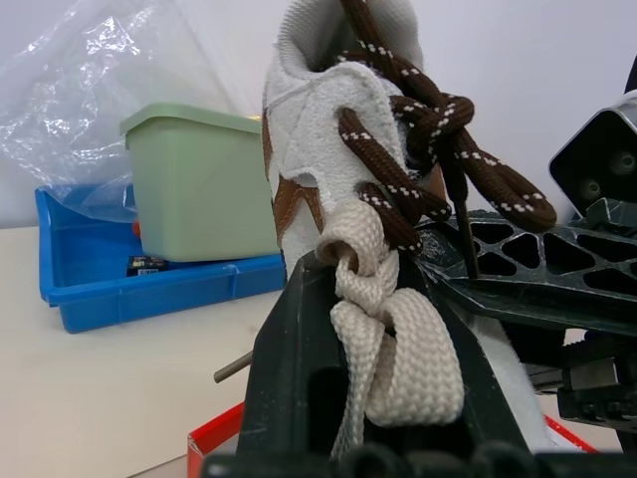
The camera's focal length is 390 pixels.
[request] what depth is the point at column 480, row 310 at
Measure in m. Digits only.
[reply] 0.081
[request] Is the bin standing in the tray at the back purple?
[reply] No, it's pale green.
[request] Out of the point at column 332, row 259 and the blue tray at column 90, row 269, which one is the farther away?
[reply] blue tray at column 90, row 269
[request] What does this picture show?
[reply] A white and brown shoe with a dark speckled lace and a knotted cream lace is seen close up by black gripper parts, with a green bin in a blue tray and a clear plastic bag behind it on a pale table.
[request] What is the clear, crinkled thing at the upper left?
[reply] A plastic bag.
[request] What's the distance to the point at column 236, row 100 from the camera position in m? Digits only.
[reply] 0.586
[request] How far back from the lens is the point at column 205, row 440 in m? Digits only.
[reply] 0.228
